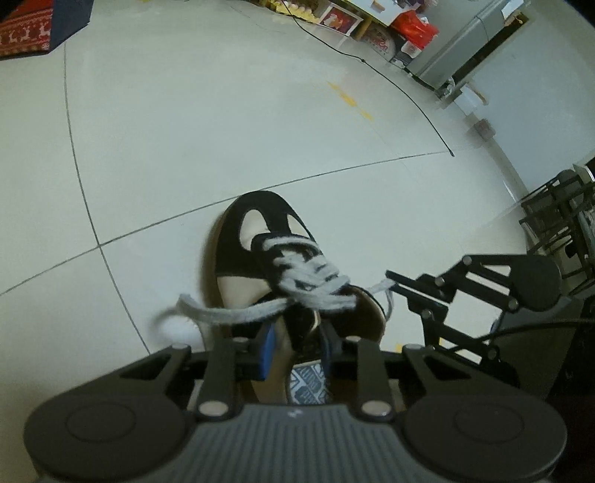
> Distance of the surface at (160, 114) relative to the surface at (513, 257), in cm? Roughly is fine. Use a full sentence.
In the real scene, the surface at (513, 257) and the surface at (160, 114) are separated by 41 centimeters, point to point.
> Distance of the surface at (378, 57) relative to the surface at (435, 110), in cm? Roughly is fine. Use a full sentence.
In the real scene, the surface at (435, 110) and the surface at (378, 57) are separated by 48 centimeters, point to point.
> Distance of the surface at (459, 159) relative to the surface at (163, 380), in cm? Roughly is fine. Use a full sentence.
In the real scene, the surface at (163, 380) and the surface at (459, 159) are separated by 127 centimeters, point to point.
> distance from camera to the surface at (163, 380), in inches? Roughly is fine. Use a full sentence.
The depth of the surface at (163, 380) is 3 inches.
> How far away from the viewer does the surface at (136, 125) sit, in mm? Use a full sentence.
The range from the camera to the surface at (136, 125) is 268 millimeters.
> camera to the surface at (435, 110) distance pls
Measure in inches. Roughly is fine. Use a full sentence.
The z-distance from the camera to the surface at (435, 110) is 52 inches.
